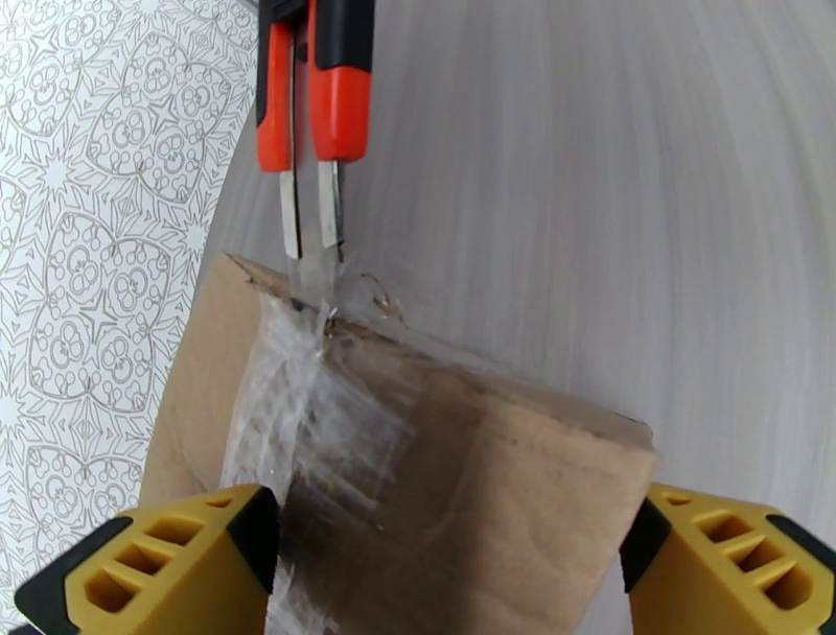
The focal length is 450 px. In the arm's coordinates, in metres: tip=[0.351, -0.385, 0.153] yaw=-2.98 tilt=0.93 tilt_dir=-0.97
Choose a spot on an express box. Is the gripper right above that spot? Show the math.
Express box: at (469, 479)
Where the gripper would land: (448, 518)
Offset right in the image: about 0.012 m
Offset up in the image: about 0.011 m
Image right, in the arm's axes = (cos(yaw), sin(yaw)) = (cos(-2.98), sin(-2.98)) = (-0.987, -0.161)
Image up, in the arm's axes = (-sin(yaw), cos(yaw)) = (0.161, -0.987)
Move = offset right * image right + offset up * image up = 0.012 * (-0.987, -0.161) + 0.011 * (0.161, -0.987) = (-0.010, -0.013) m
Target = tip + move = (0.351, -0.385) + (-0.010, -0.013) = (0.341, -0.398) m
Length of the move = sqrt((-0.010)^2 + (-0.013)^2) = 0.016 m
Lined up (within 0.02 m)? 0.016 < 0.02, so yes
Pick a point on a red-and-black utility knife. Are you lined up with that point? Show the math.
Red-and-black utility knife: at (314, 93)
Where the gripper would land: (448, 518)
Offset right in the image: about -0.006 m
Offset up in the image: about 0.084 m
Image right, in the arm's axes = (cos(yaw), sin(yaw)) = (cos(-2.98), sin(-2.98)) = (-0.987, -0.161)
Image up, in the arm's axes = (-sin(yaw), cos(yaw)) = (0.161, -0.987)
Move = offset right * image right + offset up * image up = -0.006 * (-0.987, -0.161) + 0.084 * (0.161, -0.987) = (0.019, -0.082) m
Target = tip + move = (0.351, -0.385) + (0.019, -0.082) = (0.370, -0.467) m
Length of the move = sqrt(0.019^2 + (-0.082)^2) = 0.084 m
Lined up (within 0.02 m)? 0.084 >= 0.02, so no
